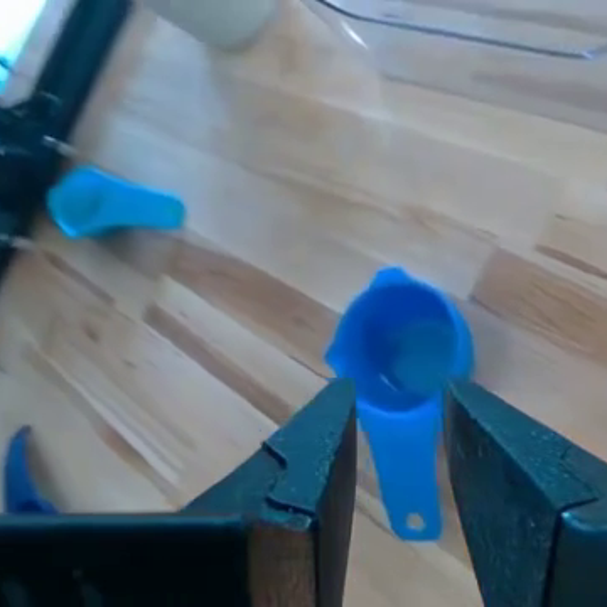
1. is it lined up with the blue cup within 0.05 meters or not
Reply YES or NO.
NO.
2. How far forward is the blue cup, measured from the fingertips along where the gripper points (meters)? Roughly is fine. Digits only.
0.22
